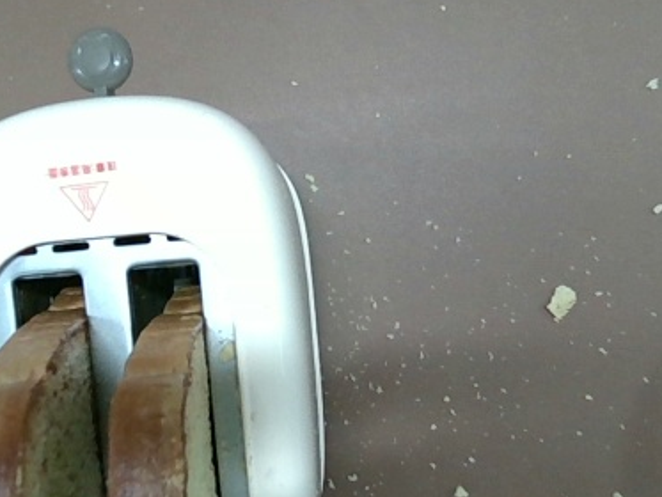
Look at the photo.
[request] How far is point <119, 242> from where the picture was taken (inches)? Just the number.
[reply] 9.4
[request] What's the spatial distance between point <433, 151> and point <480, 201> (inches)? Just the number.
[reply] 1.5
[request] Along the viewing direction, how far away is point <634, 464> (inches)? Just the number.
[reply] 15.7
